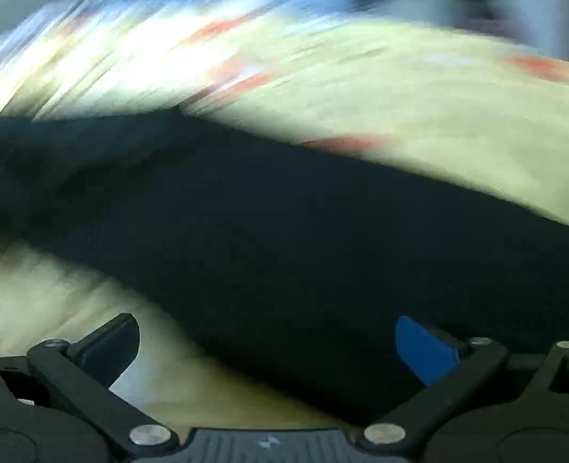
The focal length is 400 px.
**Question:** Next: the surface at 537,52 or the surface at 506,24, which is closer to the camera?
a. the surface at 537,52
b. the surface at 506,24
**Answer:** a

**Question:** Looking at this photo, what's the depth of the surface at 542,231?
a. 0.191 meters
b. 0.417 meters
c. 0.911 meters
d. 0.087 meters
**Answer:** a

**Question:** I'm checking: the surface at 373,81 further than 0.2 meters from the camera?
a. Yes
b. No
**Answer:** a

**Question:** Pick the farther one: the surface at 246,98 or the surface at 95,82.
a. the surface at 246,98
b. the surface at 95,82
**Answer:** b

**Question:** distance from camera to the surface at 216,11?
a. 4.314 meters
b. 1.377 meters
c. 2.437 meters
d. 0.778 meters
**Answer:** d

